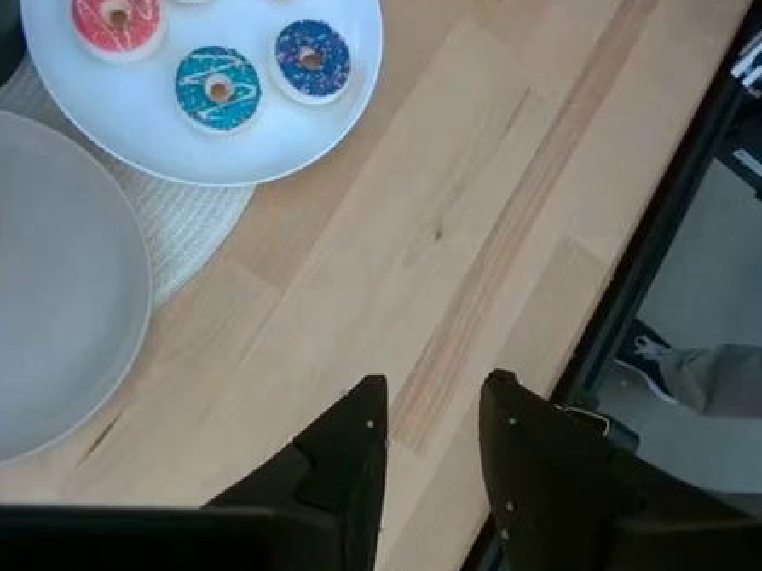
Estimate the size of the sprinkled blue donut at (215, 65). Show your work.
Real size ≈ 4.9 cm
Edges: (219, 46), (219, 130)
Size in pixels = 130 - 46 = 84 px
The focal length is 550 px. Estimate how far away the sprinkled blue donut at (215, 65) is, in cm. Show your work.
Distance = focal length * real size / size in pixels = 550 * 4.9 / 84 = 32.1 cm
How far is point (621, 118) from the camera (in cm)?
40.2
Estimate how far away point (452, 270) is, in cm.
36.3
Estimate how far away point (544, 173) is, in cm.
38.4
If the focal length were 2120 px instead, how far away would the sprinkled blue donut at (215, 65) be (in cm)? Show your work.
Distance = focal length * real size / size in pixels = 2120 * 4.9 / 84 = 123.7 cm
